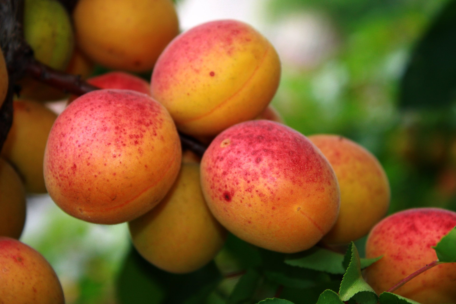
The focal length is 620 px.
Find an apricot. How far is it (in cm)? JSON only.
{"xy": [269, 186], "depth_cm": 20.0}
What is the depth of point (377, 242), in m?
0.23
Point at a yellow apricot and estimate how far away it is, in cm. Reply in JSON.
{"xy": [111, 156], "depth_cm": 20.0}
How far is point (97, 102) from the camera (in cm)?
20.8
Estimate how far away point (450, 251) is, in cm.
18.4
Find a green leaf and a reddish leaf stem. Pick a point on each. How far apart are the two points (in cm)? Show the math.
Green leaf: at (325, 260), depth ≈ 22.2 cm
Reddish leaf stem: at (413, 275), depth ≈ 19.4 cm
Gap across the image ≈ 2.3 cm
Depth gap = 22.2 - 19.4 = 2.8 cm
Total distance = √(gap across the image² + depth gap²) = √(2.3² + 2.8²) = 3.6 cm
